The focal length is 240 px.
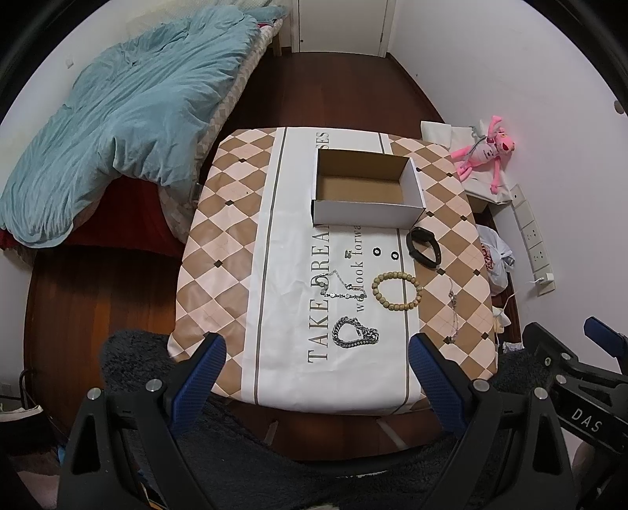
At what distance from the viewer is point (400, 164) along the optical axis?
410 millimetres

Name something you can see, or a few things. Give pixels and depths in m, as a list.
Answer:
- bench [220,251]: 0.392 m

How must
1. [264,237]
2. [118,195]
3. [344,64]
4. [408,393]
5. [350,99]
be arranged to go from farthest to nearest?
[344,64]
[350,99]
[118,195]
[264,237]
[408,393]

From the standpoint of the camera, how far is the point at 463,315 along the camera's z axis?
0.359m

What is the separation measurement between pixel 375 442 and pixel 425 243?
0.678 meters

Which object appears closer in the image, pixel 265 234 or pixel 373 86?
pixel 265 234

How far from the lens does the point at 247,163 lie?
18.44 inches

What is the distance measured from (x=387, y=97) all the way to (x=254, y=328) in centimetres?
175.7

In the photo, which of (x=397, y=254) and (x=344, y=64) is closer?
(x=397, y=254)

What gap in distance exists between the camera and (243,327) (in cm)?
34.7

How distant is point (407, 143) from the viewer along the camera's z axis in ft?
1.666

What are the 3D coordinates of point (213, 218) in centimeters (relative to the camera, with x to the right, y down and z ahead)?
(-19.1, -9.1, 41.7)

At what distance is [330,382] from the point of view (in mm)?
322

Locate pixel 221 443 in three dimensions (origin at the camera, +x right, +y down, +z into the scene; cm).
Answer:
(-11.7, 22.0, 22.4)

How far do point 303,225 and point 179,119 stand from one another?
14.49 inches

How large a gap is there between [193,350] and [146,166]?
0.375m

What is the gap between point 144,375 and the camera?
25.6 centimetres

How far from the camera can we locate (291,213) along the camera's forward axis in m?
0.423
